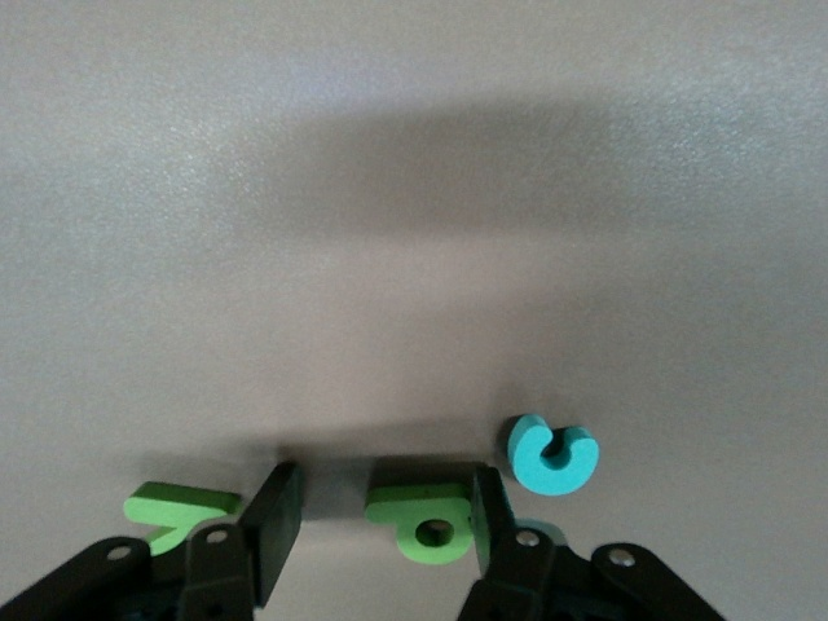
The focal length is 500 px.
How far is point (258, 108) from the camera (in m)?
0.125
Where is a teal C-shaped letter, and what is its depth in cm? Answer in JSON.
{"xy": [551, 457], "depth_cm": 15.2}
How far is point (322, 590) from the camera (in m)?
0.166
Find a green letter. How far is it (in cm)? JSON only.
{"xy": [428, 520], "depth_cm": 15.7}
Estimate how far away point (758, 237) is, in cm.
13.7
